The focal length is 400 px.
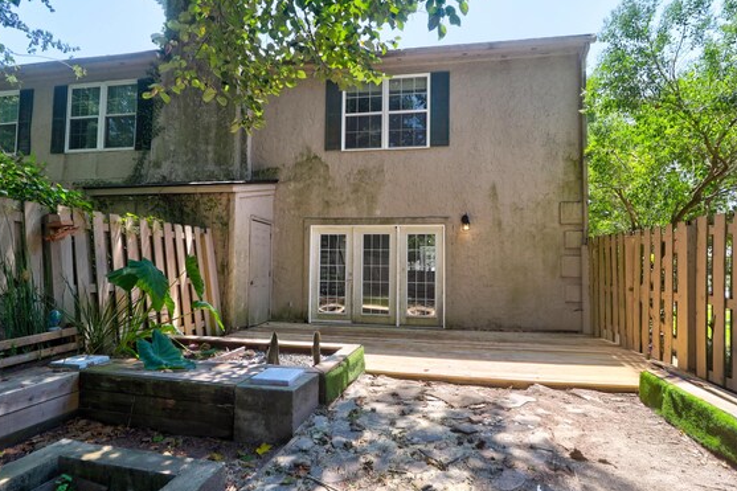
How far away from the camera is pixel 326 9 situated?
4.26m

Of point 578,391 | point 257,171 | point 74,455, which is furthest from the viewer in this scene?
point 257,171

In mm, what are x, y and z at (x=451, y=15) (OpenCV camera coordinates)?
(706, -1957, 3459)

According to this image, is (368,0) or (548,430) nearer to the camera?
(548,430)

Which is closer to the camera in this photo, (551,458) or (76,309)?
(551,458)

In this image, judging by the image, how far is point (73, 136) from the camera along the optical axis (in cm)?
934

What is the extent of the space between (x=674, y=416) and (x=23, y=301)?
563 cm

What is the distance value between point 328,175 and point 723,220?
21.1 ft

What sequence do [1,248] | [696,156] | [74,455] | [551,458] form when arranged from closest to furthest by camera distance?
[74,455] → [551,458] → [1,248] → [696,156]

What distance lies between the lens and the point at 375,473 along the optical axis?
250 cm

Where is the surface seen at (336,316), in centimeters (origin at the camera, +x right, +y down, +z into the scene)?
(-67, 149, 831)

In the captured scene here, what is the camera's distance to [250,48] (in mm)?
4910

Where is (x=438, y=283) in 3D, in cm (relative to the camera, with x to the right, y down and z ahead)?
(139, 77, 801)

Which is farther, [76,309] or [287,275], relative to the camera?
[287,275]

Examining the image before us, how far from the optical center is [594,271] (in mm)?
7169

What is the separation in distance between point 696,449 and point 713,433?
0.18 meters

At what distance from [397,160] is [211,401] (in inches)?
247

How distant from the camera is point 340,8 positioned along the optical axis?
4.29 m

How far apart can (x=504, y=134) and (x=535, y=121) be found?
618 mm

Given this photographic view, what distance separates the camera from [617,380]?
14.2ft

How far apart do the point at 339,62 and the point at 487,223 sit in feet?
14.4

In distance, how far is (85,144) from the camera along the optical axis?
927 centimetres

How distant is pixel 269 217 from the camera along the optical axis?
334 inches
